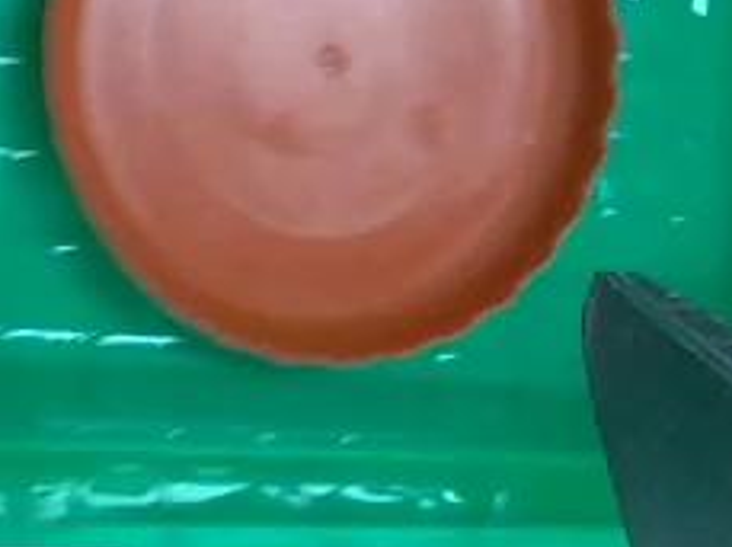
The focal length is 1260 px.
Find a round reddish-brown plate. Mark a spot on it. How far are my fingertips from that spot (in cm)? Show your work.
Where the fingertips would meet: pixel (209, 298), depth ≈ 14.9 cm
Round reddish-brown plate: pixel (330, 87), depth ≈ 37.1 cm
Ahead = object depth - fingertip depth = 37.1 - 14.9 = 22.2 cm
Right of the fingertips ≈ 2.7 cm
Down from the fingertips ≈ -3.8 cm
Distance = √(ahead² + right² + down²) = √(22.2² + 2.7² + (-3.8)²) = 22.7 cm
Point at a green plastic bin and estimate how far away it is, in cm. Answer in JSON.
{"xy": [186, 481], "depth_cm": 34.5}
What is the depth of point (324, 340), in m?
0.363
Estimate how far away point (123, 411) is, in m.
0.361
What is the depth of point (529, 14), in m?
0.386
